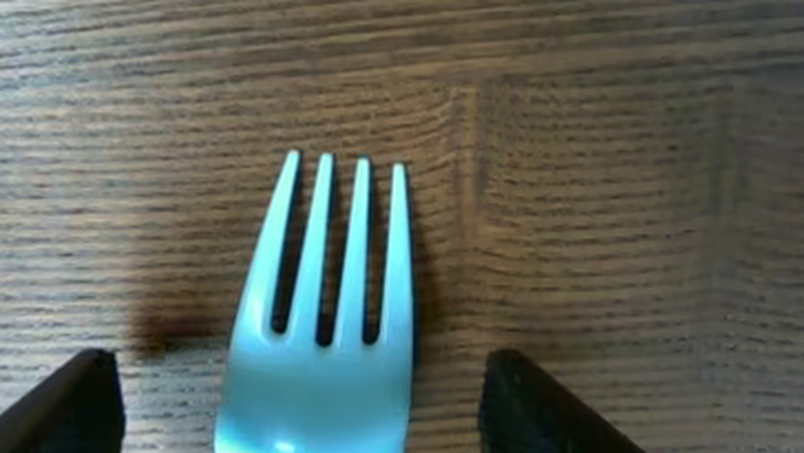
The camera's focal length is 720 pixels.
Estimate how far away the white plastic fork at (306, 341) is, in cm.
10.0
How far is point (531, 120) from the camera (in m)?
0.099
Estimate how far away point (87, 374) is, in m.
0.083
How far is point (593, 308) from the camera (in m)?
0.105
